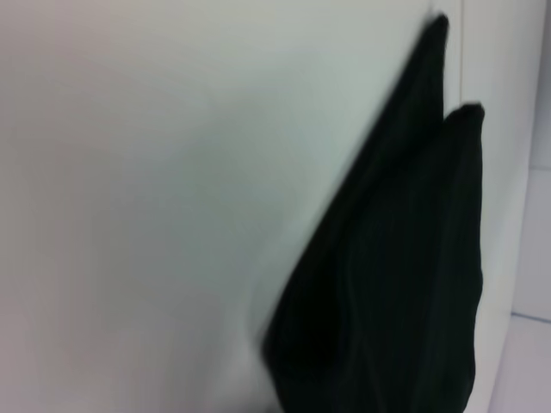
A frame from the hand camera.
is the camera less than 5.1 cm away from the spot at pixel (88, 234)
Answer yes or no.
no
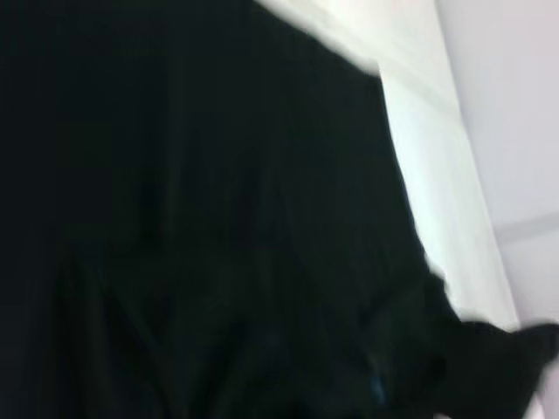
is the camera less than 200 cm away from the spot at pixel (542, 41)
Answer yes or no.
yes
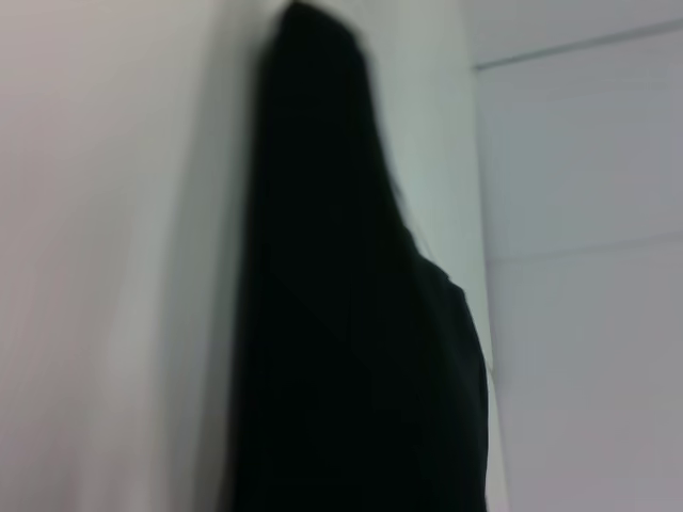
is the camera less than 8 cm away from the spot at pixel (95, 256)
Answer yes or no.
no
